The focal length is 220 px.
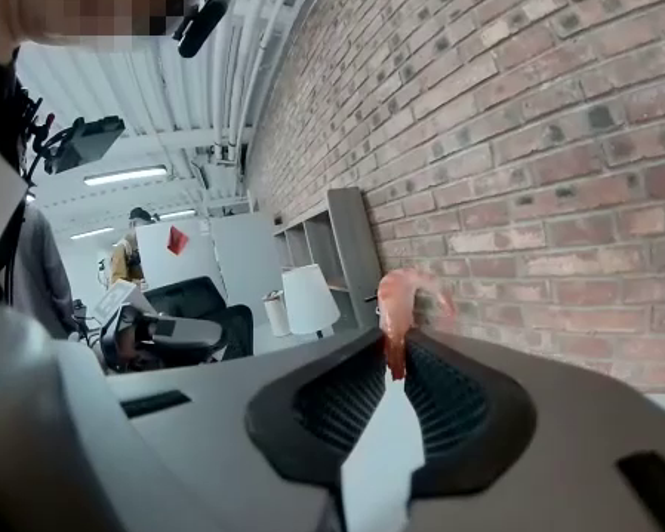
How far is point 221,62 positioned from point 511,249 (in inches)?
69.47

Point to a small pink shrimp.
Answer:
[400, 294]

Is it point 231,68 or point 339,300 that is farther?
point 231,68

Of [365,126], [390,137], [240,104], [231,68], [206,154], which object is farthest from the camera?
[206,154]

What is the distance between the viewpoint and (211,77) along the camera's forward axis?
4.862 ft

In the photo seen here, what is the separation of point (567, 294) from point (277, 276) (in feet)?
5.419

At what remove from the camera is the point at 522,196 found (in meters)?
0.285

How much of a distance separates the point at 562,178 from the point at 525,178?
2.56 inches

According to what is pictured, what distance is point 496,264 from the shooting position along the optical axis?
376 millimetres

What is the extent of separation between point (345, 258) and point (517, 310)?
48.1 cm

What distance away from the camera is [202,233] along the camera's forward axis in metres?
1.547

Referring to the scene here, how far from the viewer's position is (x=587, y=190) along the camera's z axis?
0.601 ft

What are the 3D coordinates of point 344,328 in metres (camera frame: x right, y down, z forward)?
(0.044, 0.260, 0.951)

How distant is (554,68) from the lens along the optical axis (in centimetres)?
14.6

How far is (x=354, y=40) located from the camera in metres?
0.512

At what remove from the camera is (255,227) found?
5.425 ft

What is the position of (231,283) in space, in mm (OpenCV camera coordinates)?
(-706, 135, 1604)

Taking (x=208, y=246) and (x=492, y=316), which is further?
(x=208, y=246)
